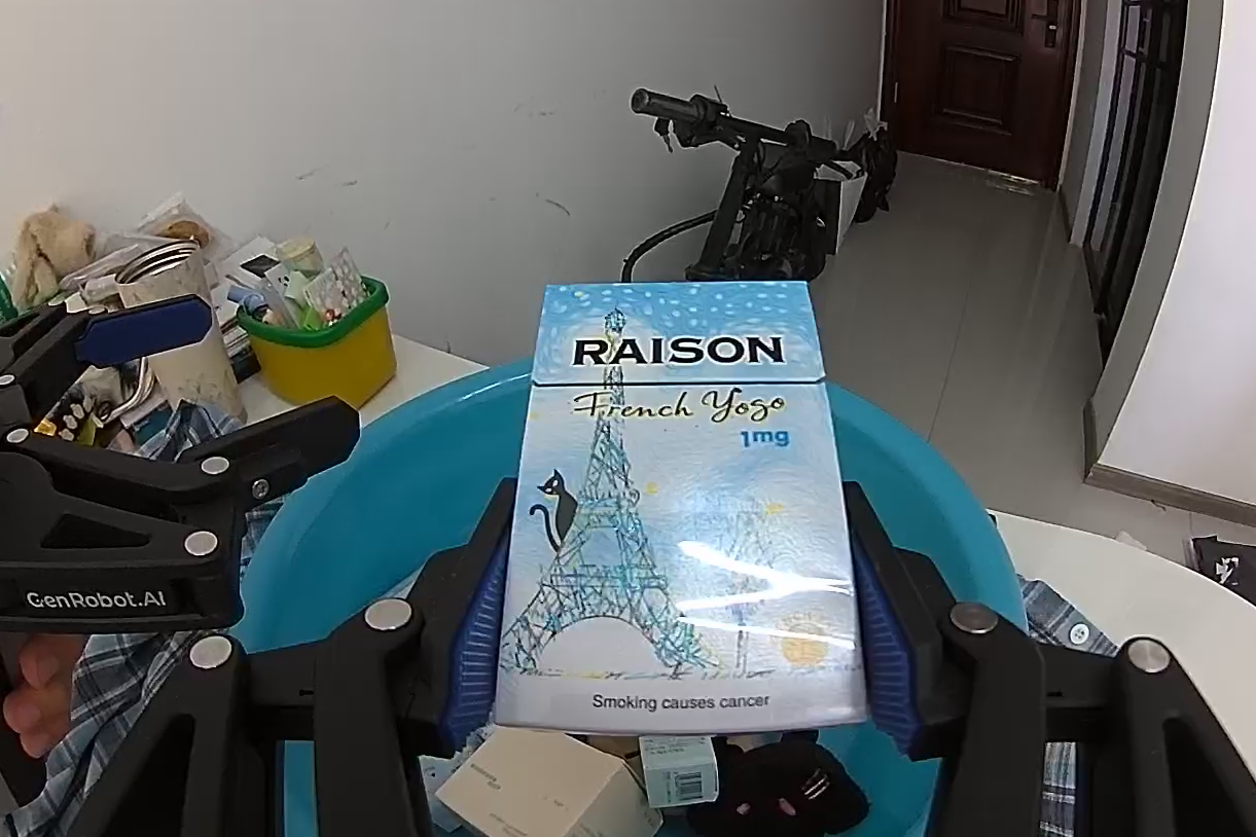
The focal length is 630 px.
If the robot picked up the light-blue cigarette pack, which way would it have to carry it in the image to reach the beige box located at (548, 816), down or up?
=> down
Can you tell me if the light-blue cigarette pack is too wide for a gripper that opens to 0.03 meters?
=> yep
If the beige box located at (548, 816) were pushed to the light-blue cigarette pack, would it move closer to the viewer or farther from the viewer?
=> closer
